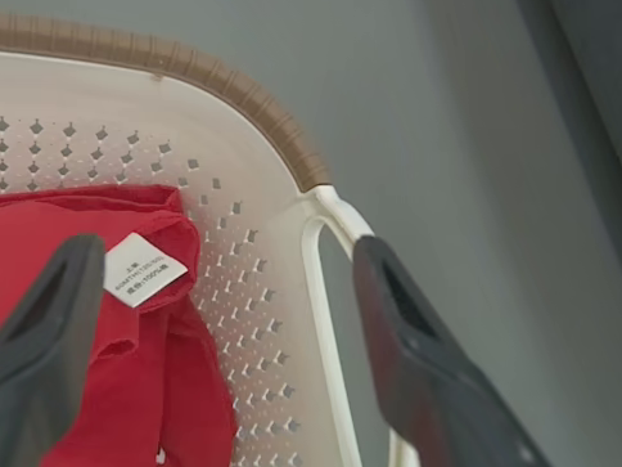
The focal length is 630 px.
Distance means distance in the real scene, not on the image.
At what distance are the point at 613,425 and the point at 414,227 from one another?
198 mm

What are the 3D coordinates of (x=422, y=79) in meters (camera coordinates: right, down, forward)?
(0.082, -0.115, 0.477)

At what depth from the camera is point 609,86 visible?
0.504m

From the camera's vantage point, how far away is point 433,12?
502 mm

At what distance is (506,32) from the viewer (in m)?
0.531

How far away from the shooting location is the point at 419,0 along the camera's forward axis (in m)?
0.498

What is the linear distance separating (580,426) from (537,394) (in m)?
0.040

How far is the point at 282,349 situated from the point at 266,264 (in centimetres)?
3.6

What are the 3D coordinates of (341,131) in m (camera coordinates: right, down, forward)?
(0.020, -0.069, 0.431)

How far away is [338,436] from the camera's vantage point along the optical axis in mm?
223

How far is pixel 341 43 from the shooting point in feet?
1.486

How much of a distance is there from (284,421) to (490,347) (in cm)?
22.1

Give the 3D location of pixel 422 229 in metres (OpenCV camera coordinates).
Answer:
(0.075, -0.003, 0.438)

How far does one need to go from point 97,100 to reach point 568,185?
1.287 feet

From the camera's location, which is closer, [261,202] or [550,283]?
[261,202]

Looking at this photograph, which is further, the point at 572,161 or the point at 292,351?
the point at 572,161

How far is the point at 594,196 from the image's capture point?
0.518m

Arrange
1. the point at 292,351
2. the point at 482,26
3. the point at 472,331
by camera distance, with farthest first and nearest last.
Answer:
the point at 482,26, the point at 472,331, the point at 292,351

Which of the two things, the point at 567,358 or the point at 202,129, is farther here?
the point at 567,358

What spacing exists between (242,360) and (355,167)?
191mm

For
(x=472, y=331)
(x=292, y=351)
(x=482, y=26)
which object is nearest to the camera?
(x=292, y=351)

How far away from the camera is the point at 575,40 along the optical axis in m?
0.537

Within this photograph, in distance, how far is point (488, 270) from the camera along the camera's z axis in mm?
452
